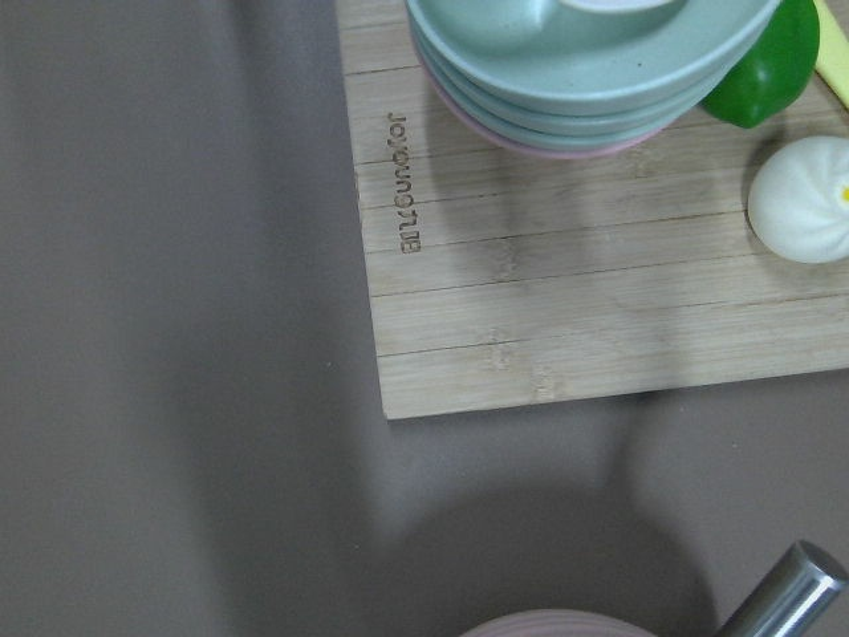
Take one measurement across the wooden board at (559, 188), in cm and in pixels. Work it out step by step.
Physical span ≈ 20.1 cm
Endpoints: (361, 210), (757, 167)
Apparent span = √((757 - 361)² + (210 - 167)²) = 398 px
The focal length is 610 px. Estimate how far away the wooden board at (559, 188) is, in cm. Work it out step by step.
Depth = focal length · physical span / apparent span = 610 · 20.1 / 398 = 30.8 cm
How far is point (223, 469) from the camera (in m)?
0.333
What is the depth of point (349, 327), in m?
0.329
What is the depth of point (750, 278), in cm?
31.2
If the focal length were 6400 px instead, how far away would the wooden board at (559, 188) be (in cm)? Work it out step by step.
Depth = focal length · physical span / apparent span = 6400 · 20.1 / 398 = 323.2 cm
